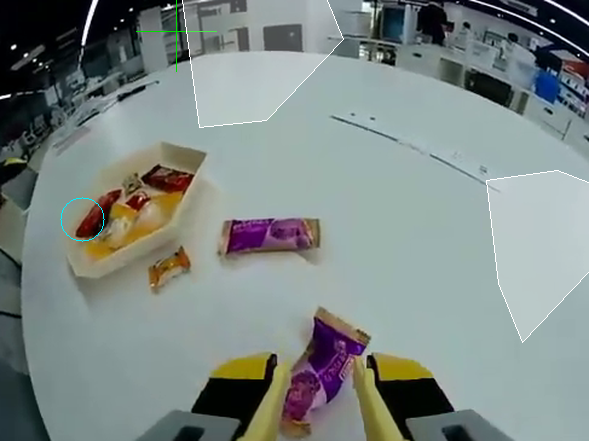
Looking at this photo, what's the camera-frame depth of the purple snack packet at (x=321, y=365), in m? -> 0.13m from the camera.
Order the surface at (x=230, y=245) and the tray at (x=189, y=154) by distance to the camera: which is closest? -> The surface at (x=230, y=245), by the look of it.
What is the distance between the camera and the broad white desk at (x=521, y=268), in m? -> Estimated at 0.18m.
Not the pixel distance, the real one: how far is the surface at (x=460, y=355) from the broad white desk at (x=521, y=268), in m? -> ~0.13m
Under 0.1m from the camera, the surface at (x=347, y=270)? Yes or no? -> no
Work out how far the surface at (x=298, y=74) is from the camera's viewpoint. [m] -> 0.67m from the camera.
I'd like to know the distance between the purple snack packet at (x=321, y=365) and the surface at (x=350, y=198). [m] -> Close to 0.17m.
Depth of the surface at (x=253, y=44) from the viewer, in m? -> About 2.74m.
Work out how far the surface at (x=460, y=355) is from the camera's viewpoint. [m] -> Roughly 0.13m.
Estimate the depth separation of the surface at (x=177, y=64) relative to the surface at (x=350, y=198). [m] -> My estimate is 1.12m.
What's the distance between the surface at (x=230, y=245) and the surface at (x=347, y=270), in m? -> ~0.10m
